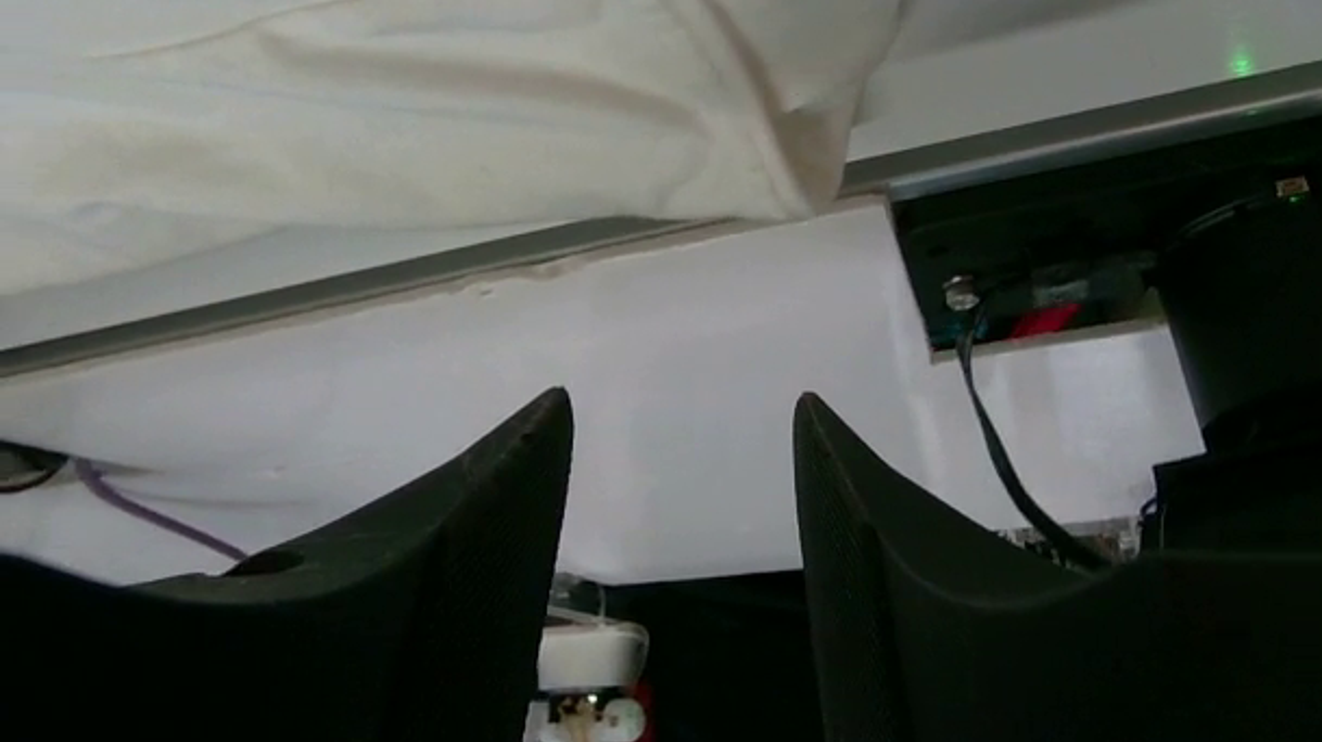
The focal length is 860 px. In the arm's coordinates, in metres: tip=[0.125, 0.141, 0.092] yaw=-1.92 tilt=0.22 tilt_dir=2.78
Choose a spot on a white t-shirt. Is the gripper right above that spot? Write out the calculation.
White t-shirt: at (435, 44)
Spot straight below the gripper: (691, 39)
Error right in the picture ≈ -0.057 m
Error up in the picture ≈ -0.002 m
Picture right, in the arm's axes = (cos(yaw), sin(yaw)) = (cos(-1.92), sin(-1.92)) = (-0.342, -0.940)
Picture up, in the arm's axes = (-sin(yaw), cos(yaw)) = (0.940, -0.342)
Move = error right * picture right + error up * picture up = -0.057 * (-0.342, -0.940) + (-0.002) * (0.940, -0.342) = (0.018, 0.054) m
New position = tip + move = (0.125, 0.141) + (0.018, 0.054) = (0.143, 0.195) m
Length of the move = sqrt(0.018^2 + 0.054^2) = 0.057 m
Lined up (within 0.02 m)? 0.057 >= 0.02, so no
